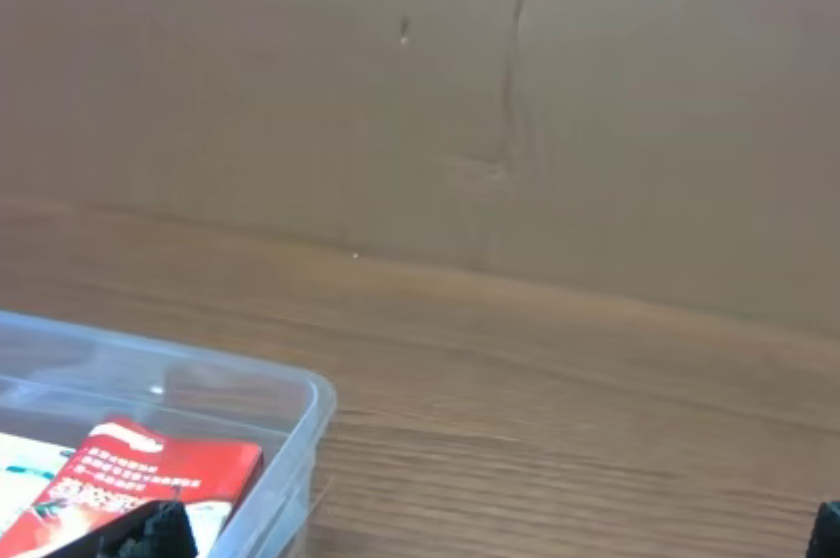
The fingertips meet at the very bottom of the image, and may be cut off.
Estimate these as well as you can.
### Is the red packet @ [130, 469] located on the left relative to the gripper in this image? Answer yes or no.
Yes

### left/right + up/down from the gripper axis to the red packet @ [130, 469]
Left: 144 mm, down: 97 mm

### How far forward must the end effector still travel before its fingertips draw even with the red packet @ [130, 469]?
About 132 mm

